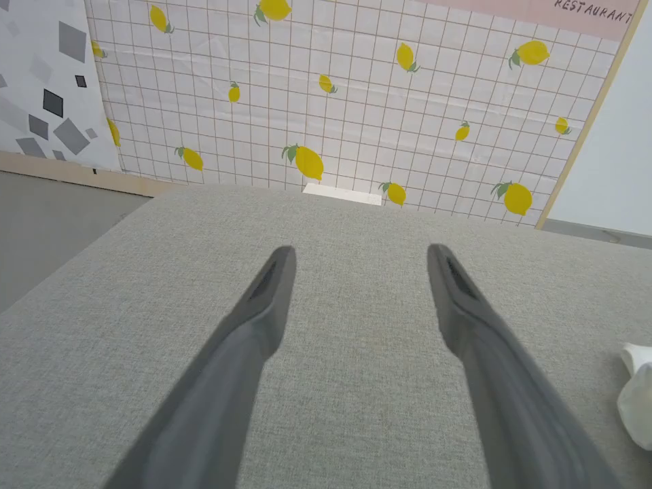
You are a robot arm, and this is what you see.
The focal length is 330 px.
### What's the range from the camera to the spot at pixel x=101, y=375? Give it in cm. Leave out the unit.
21.9

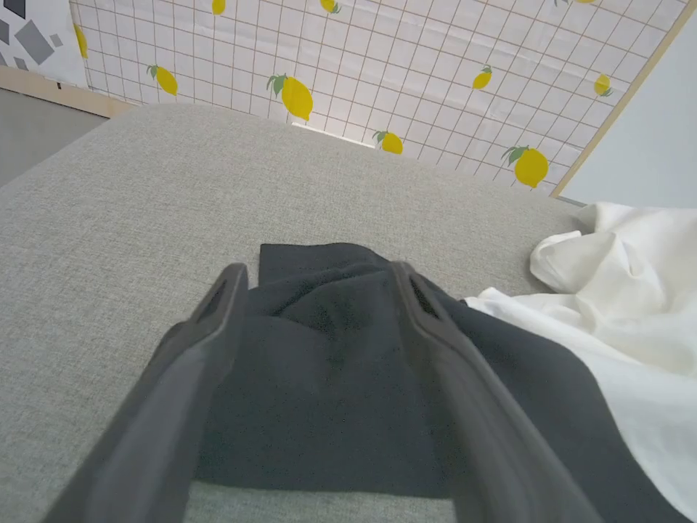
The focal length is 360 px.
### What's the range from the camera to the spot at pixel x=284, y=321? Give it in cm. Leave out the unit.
19.8

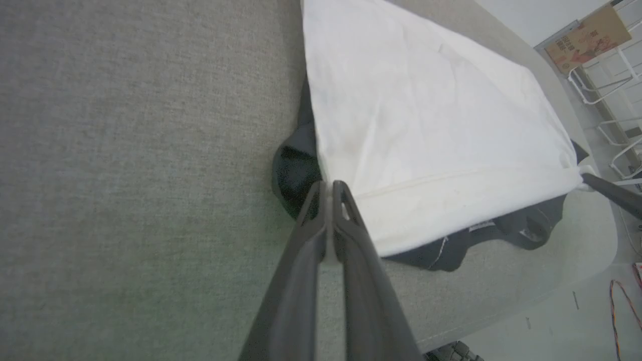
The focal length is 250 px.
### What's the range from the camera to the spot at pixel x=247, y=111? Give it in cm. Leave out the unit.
15.2

